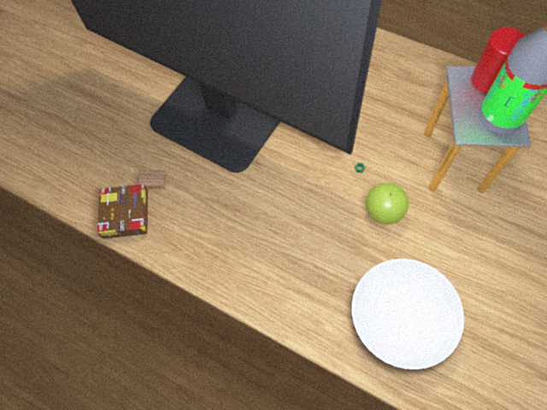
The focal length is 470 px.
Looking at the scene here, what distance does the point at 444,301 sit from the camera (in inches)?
28.15

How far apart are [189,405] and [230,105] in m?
0.99

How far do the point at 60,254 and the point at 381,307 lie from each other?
130.0 centimetres

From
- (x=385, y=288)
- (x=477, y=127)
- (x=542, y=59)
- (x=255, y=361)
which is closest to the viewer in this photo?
(x=542, y=59)

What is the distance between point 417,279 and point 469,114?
10.25 inches

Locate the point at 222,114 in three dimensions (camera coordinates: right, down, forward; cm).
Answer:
(-9.6, -17.1, 89.0)

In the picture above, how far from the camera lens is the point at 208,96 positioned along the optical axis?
0.86 metres

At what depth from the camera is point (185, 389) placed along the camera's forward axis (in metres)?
1.44

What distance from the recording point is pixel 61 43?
39.66 inches

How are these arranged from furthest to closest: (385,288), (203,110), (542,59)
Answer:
1. (203,110)
2. (385,288)
3. (542,59)

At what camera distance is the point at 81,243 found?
166.8 centimetres

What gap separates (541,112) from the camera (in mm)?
873

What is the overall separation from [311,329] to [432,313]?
18.7 cm

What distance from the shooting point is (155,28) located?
2.445 feet

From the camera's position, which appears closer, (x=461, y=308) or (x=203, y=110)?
(x=461, y=308)

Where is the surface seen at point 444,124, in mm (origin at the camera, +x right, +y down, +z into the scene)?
(317, -150, 873)

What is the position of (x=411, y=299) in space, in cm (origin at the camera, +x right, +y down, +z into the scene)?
(21.6, 14.8, 73.6)

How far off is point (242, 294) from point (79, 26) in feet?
2.31

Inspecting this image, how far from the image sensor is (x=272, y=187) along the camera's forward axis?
0.84 meters

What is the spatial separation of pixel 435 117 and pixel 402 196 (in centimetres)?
16.6

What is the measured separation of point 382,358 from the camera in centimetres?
66.6

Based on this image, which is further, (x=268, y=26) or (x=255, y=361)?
(x=255, y=361)
